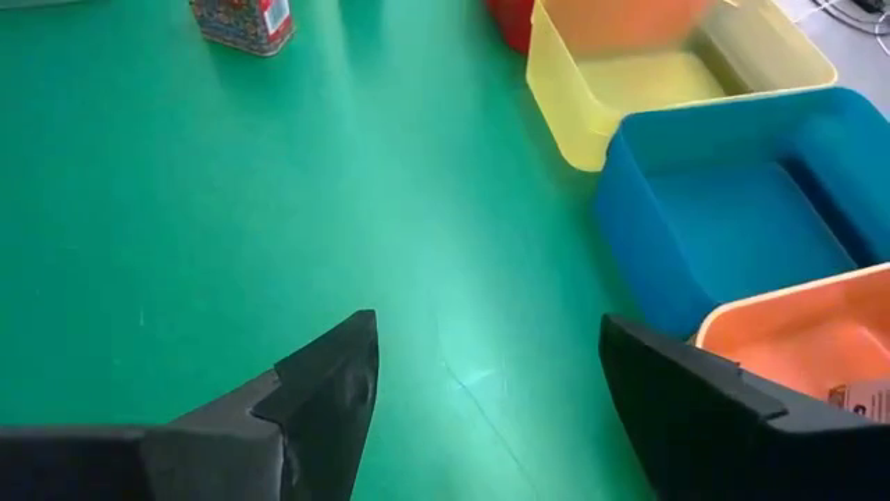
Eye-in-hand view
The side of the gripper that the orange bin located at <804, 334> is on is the right.
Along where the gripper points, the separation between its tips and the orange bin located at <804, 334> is 14 cm.
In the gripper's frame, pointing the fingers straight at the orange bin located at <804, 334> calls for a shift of 21 cm to the right and 9 cm down.
